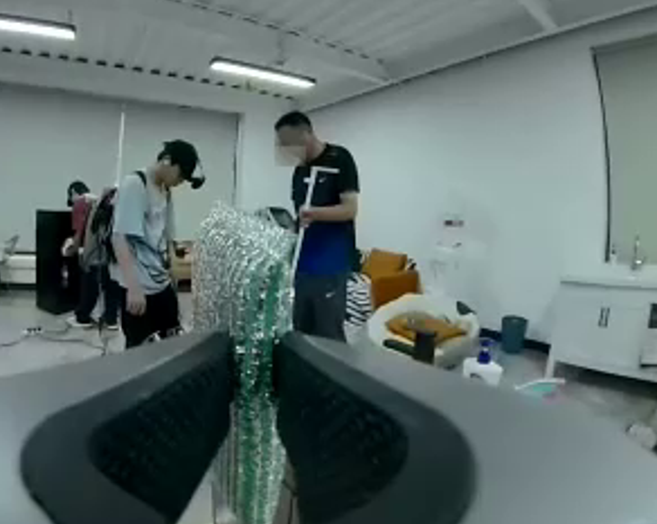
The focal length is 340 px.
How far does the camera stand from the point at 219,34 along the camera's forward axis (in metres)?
2.364

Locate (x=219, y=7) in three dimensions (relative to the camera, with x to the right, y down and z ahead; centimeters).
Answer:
(-86.4, -210.9, 221.2)

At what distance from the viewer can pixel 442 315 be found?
113.98 inches

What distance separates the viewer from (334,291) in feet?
6.036

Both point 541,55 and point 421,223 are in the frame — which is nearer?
point 541,55

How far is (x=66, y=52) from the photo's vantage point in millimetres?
2705

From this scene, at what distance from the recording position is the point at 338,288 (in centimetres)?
185.0

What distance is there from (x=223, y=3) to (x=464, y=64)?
2.505m

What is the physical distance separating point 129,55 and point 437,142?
12.259 feet

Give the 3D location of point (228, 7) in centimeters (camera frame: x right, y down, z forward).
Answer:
(-79.0, -212.1, 224.0)

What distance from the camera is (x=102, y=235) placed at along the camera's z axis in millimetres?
1547

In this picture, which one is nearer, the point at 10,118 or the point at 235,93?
the point at 10,118

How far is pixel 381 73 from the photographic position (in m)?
3.567

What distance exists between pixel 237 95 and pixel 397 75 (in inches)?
93.57

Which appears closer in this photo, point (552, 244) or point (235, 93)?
point (552, 244)

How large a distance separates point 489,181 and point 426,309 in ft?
4.428

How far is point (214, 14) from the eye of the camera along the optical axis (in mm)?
2257

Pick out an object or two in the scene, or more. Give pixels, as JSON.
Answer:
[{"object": "sponge", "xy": [244, 322]}]
